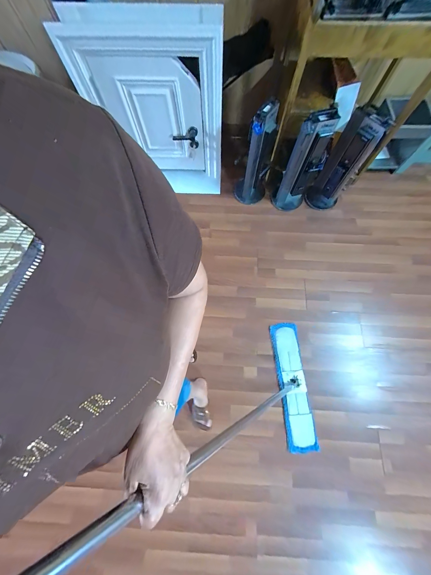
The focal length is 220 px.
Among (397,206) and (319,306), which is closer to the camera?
(319,306)

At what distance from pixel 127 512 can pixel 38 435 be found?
0.578ft

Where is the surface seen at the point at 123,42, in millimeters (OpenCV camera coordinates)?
(-416, -1109, 999)

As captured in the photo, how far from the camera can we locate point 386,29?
0.80 m

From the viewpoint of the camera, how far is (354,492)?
1.01m

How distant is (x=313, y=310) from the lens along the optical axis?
1268mm

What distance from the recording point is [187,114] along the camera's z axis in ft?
3.83

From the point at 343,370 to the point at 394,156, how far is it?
1.37 m

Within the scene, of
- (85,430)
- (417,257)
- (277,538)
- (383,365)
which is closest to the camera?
(85,430)

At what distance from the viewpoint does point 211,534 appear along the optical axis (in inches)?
38.23

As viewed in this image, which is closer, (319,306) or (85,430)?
(85,430)

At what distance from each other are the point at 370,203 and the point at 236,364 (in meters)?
1.33

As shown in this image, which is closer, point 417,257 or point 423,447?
point 423,447

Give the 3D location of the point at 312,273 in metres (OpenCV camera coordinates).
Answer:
(0.582, -0.086, 1.325)

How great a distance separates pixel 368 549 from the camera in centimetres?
94.4

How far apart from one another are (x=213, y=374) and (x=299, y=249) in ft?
2.97

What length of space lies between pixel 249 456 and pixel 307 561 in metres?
0.43

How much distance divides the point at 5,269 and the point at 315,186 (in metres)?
1.57

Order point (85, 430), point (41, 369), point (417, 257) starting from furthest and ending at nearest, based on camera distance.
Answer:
point (417, 257) > point (85, 430) > point (41, 369)

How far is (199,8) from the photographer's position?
2.677 feet

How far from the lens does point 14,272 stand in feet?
0.40

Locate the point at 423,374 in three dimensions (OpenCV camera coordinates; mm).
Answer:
(1060, 443, 1127)

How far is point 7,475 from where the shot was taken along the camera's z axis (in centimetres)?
16.4
